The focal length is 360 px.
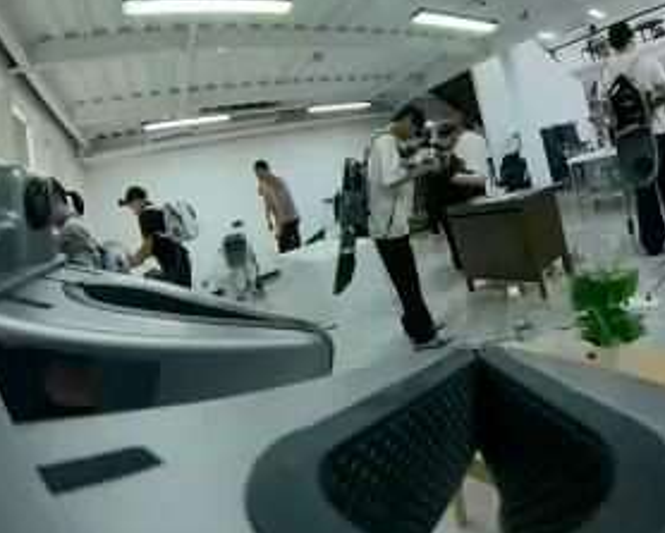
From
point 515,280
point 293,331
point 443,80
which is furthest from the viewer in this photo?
point 443,80

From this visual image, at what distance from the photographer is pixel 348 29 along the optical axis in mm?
3762

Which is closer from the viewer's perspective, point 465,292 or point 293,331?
point 293,331

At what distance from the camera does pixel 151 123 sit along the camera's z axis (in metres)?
5.200

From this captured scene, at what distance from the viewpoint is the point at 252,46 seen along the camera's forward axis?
3453 mm

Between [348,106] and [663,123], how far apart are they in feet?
15.442

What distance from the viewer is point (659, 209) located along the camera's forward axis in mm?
1966

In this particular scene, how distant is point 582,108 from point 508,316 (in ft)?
13.999

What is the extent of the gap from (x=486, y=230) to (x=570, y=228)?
183.0cm

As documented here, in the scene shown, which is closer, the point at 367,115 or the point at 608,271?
the point at 608,271

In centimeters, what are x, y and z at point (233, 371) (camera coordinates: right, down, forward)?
(-3.3, 3.4, 12.8)

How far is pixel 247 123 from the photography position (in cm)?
583.7

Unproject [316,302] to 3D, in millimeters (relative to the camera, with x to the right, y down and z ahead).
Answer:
(-159, 362, 3906)

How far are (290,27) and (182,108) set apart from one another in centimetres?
224.3

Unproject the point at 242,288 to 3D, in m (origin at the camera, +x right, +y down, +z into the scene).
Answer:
(-1.294, 0.322, 5.645)

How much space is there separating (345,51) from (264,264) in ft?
11.402

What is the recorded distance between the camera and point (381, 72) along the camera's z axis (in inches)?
204.71

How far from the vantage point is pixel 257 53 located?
13.462 ft

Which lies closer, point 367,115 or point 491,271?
point 491,271

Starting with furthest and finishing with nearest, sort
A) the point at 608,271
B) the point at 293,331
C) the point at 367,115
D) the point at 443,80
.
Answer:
the point at 367,115 > the point at 443,80 > the point at 608,271 > the point at 293,331

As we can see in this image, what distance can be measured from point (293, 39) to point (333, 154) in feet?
7.689

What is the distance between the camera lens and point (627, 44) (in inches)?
65.44

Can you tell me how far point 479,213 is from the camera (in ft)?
8.500
